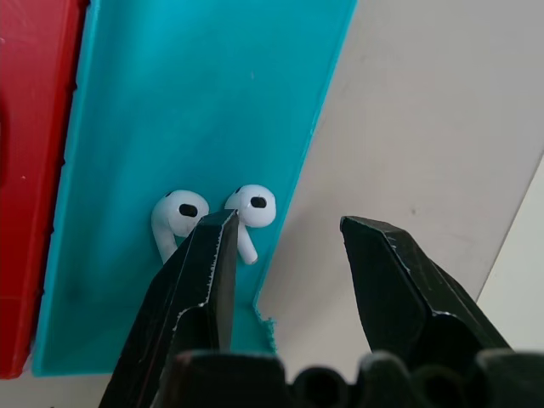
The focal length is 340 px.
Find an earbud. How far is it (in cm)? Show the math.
Location: (178, 212)
Edges: (155, 239), (195, 193)
Size in pixels = √((195 - 155)² + (239 - 193)²) = 61 px
Real size ≈ 2.0 cm
Depth = focal length × real size / size in pixels = 340 × 2.0 / 61 = 11.1 cm
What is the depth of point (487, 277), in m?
0.195
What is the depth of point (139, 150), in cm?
10.4
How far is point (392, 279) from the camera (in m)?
0.072
